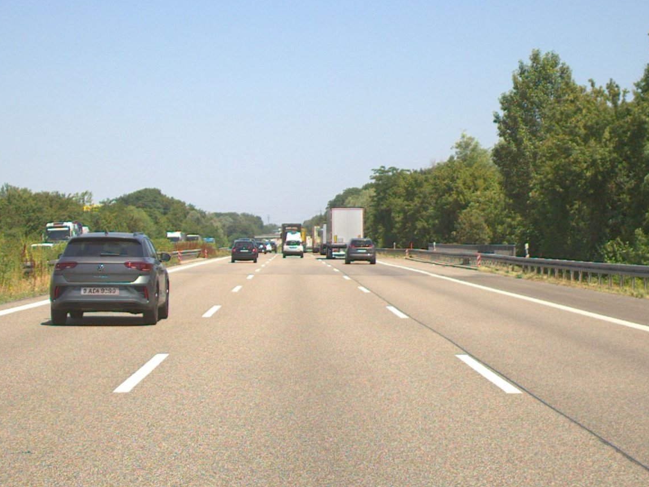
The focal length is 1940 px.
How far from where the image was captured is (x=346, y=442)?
1414 cm

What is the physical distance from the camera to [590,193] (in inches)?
3007

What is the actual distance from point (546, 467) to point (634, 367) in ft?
32.5

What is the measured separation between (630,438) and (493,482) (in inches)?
110

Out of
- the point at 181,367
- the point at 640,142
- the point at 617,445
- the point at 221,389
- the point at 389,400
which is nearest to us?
the point at 617,445

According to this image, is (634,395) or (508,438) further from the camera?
(634,395)

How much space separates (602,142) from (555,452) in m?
62.9

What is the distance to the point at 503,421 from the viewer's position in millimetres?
15902

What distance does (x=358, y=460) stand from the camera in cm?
1294

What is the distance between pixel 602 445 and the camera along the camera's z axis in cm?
1393

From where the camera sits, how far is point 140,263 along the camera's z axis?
30014 mm

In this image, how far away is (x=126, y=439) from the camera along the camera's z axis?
14168mm

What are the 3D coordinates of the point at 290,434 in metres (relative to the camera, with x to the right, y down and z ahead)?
(-0.26, 1.43, 14.62)

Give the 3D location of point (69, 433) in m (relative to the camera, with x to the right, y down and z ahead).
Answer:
(-1.92, 1.42, 14.55)

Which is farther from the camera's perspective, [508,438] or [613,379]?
[613,379]

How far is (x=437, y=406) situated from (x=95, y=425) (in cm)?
339

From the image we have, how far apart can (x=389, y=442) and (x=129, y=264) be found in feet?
53.4

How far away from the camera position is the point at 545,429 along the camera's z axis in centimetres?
1521

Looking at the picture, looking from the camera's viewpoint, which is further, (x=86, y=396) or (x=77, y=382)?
(x=77, y=382)

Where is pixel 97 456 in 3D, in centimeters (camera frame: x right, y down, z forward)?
(-154, 143, 1315)

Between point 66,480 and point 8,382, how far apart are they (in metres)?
7.95

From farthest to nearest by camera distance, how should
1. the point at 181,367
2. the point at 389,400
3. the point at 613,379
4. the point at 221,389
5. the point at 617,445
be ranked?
the point at 181,367 → the point at 613,379 → the point at 221,389 → the point at 389,400 → the point at 617,445

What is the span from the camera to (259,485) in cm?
1170
